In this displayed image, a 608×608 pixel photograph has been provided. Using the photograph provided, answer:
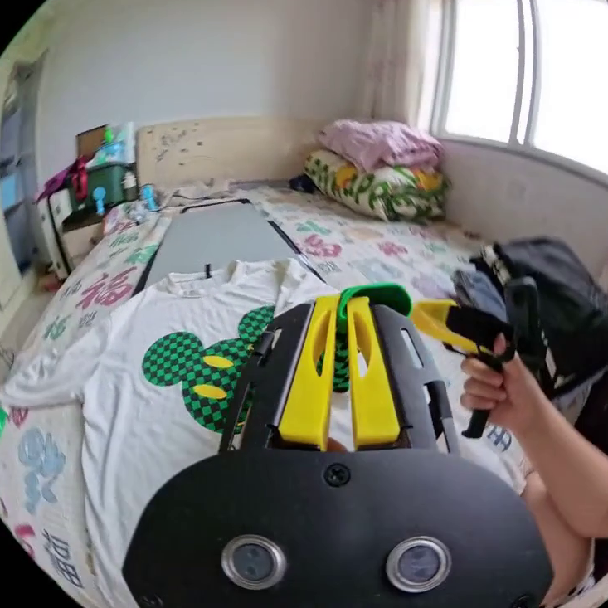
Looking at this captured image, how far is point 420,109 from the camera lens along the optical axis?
71.30 inches

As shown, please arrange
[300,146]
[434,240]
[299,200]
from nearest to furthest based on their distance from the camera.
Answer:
1. [434,240]
2. [299,200]
3. [300,146]

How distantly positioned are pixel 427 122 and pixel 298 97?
177.8 cm

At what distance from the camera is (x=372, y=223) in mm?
1766

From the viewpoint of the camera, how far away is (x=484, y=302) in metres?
0.706

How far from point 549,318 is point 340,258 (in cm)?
95.7

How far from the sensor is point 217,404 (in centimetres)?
50.5

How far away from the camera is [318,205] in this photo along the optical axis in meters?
2.135

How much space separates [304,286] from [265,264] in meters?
0.244

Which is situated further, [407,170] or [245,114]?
[245,114]

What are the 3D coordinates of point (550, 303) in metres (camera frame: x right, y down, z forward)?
(0.819, 0.010, 0.493)

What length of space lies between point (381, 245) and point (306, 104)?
2.728 meters

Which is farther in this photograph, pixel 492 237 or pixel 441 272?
pixel 492 237

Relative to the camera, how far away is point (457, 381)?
558mm

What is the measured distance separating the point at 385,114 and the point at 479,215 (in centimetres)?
175.9

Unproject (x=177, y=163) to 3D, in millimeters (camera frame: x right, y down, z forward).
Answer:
(-1693, -1740, 2459)

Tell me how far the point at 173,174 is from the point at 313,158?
181.8 cm

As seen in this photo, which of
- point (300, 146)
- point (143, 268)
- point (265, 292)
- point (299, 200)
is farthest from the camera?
point (300, 146)

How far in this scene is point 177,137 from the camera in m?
2.301

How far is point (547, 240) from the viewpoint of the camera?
0.614 m

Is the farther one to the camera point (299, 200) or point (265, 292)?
point (299, 200)

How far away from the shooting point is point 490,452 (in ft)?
1.217

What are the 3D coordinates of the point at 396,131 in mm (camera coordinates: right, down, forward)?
(778, -1550, 1612)
